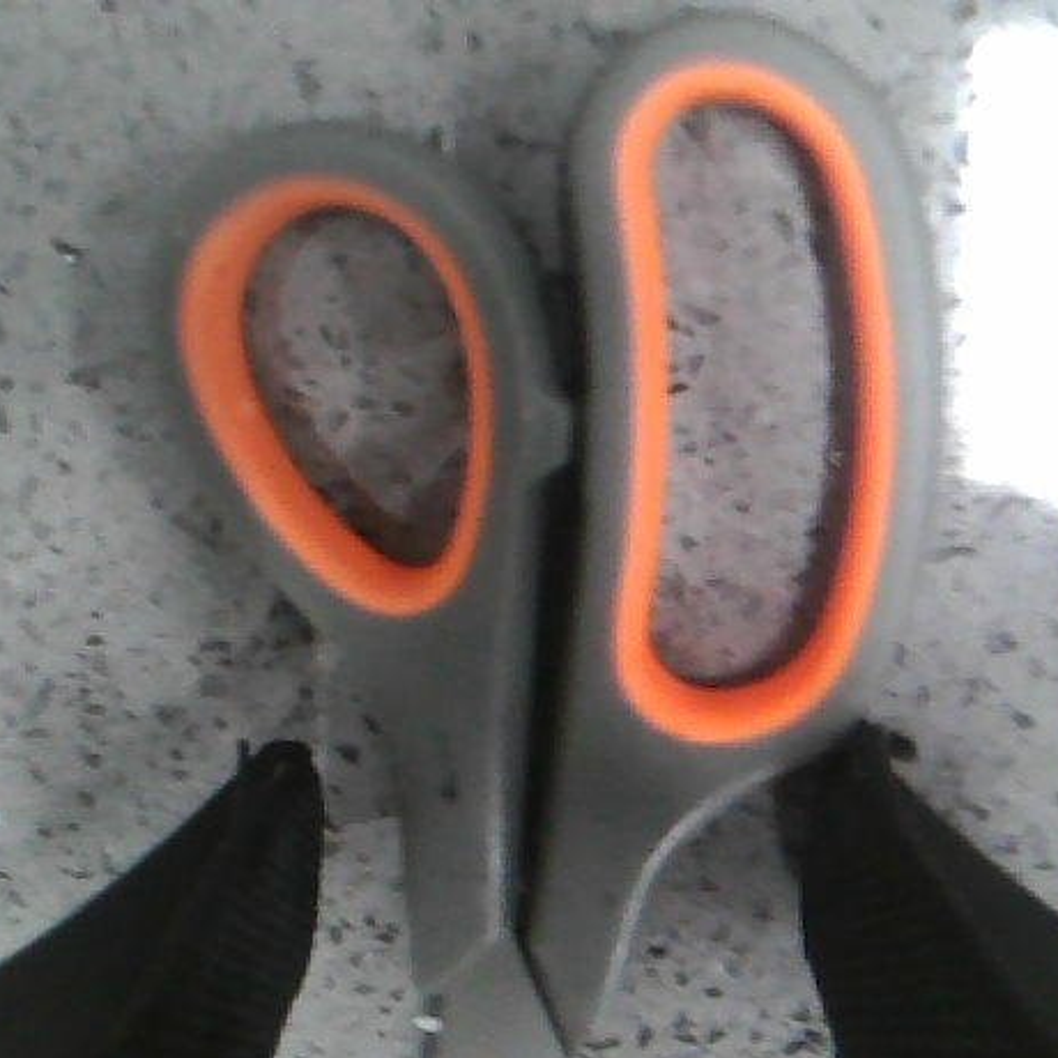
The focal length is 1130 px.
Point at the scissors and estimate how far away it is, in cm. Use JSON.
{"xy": [555, 753], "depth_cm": 12.2}
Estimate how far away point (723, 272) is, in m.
0.115
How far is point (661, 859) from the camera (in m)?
0.122
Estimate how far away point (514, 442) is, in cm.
11.2
